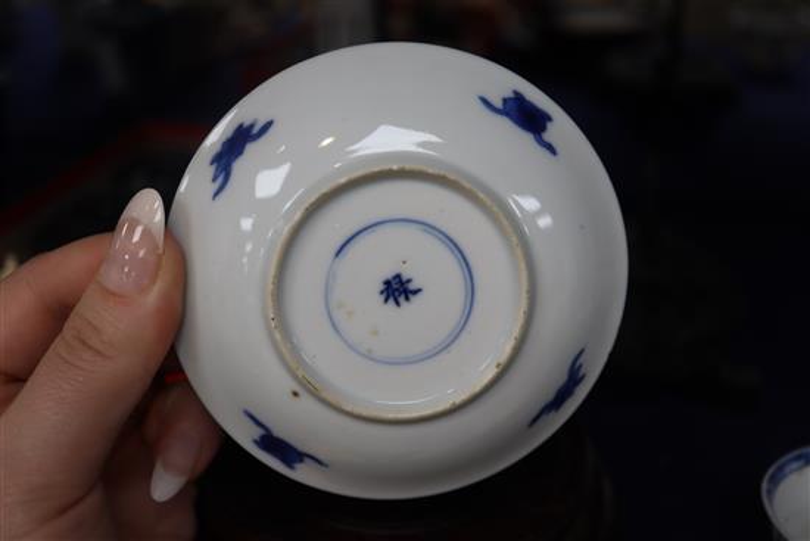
| width across the porcelain dish | 0.110 m |
| the unglazed foot rim width estimate | 0.062 m |
